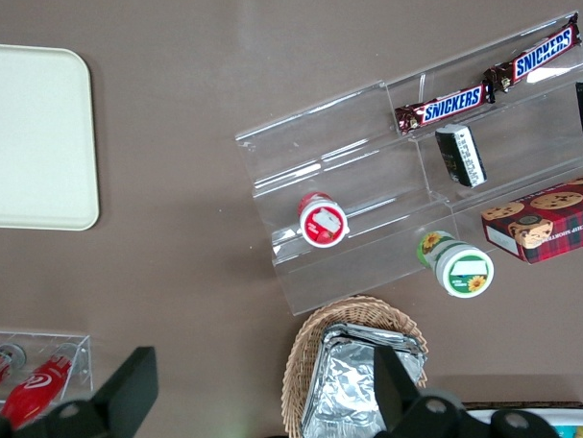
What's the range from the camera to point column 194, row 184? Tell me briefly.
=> Estimated at 58.1cm.
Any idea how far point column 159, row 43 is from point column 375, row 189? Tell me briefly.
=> Roughly 37.2cm in a straight line.
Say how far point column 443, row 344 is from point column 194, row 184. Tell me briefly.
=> Approximately 49.4cm.
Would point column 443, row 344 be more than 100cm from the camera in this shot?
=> no
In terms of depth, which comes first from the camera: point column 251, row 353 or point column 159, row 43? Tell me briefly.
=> Closer: point column 159, row 43
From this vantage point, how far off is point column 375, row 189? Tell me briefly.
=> 58.8cm or so.
